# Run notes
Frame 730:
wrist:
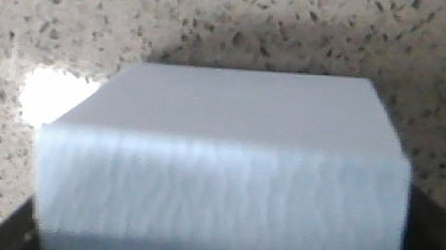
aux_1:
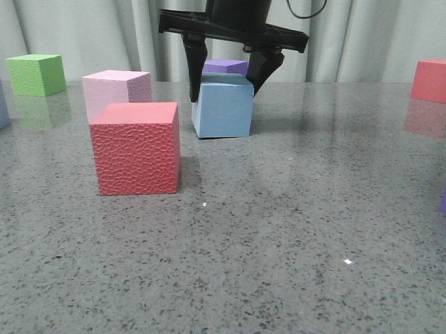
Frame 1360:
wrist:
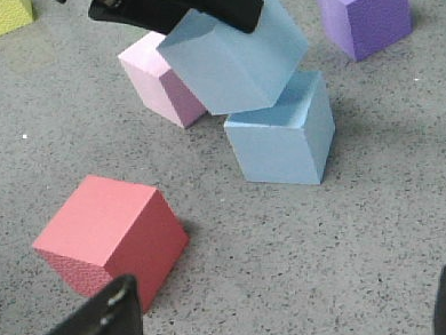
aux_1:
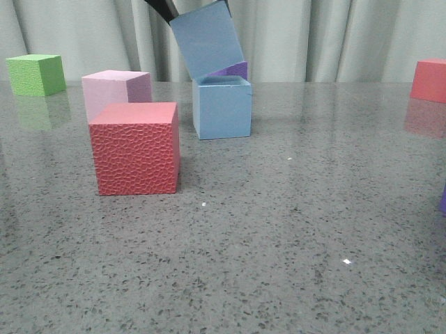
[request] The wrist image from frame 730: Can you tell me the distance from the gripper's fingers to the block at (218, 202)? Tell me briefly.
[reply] 22 mm.
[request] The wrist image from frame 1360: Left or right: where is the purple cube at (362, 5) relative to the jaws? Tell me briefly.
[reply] Hmm, right.
